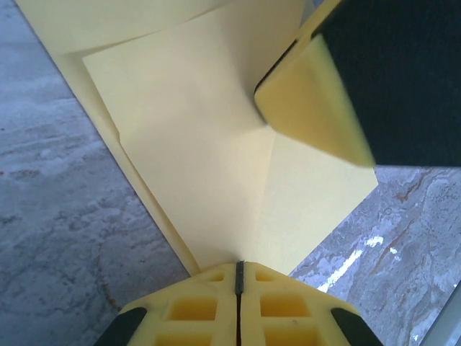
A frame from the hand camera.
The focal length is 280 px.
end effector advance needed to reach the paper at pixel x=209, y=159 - 0.6 in
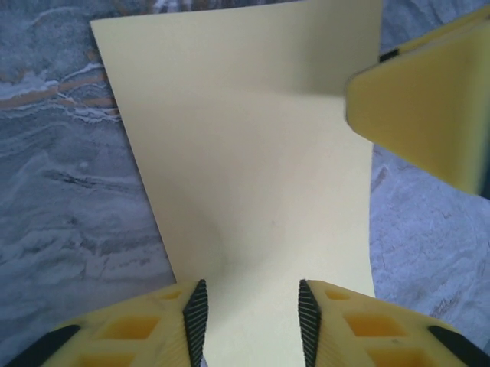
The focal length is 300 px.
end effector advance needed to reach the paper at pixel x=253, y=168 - 1.3 in
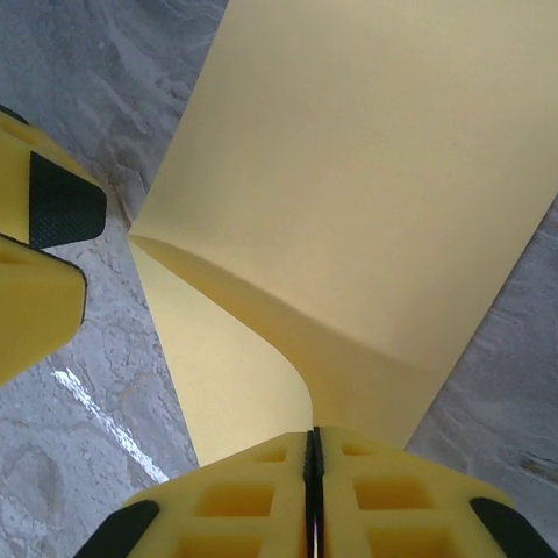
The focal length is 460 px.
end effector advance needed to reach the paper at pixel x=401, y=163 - 1.6 in
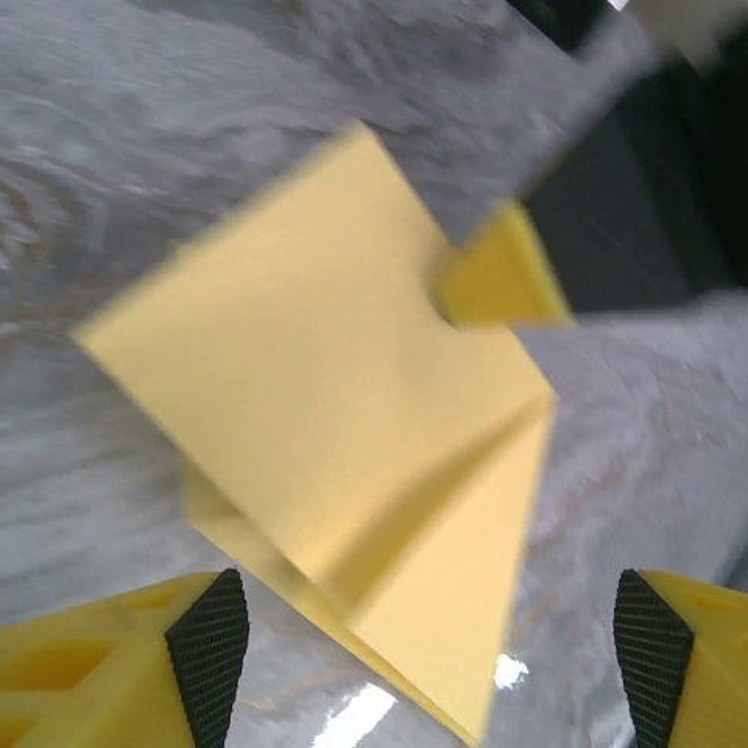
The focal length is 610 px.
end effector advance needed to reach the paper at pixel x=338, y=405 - 3.1 in
